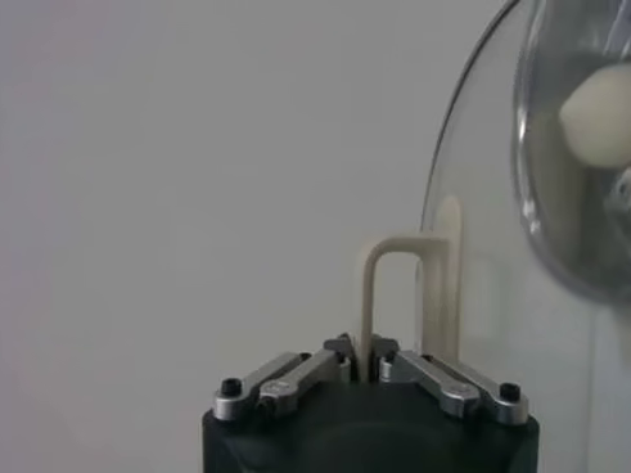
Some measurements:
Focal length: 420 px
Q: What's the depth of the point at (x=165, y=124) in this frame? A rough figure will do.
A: It's 608 millimeters away.
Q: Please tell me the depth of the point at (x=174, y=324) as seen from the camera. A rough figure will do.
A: Around 624 millimeters.
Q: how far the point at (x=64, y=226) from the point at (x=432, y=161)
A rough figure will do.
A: Straight line: 540 millimeters.
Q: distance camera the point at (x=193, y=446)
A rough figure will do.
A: Looks like 632 millimeters.
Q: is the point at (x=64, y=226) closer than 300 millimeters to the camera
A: Nope
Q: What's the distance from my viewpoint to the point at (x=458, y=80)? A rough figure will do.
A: It's roughly 574 millimeters from the lens.
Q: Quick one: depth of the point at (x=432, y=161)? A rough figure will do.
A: Maybe 584 millimeters.
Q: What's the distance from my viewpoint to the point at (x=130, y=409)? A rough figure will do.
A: 632 millimeters, roughly.
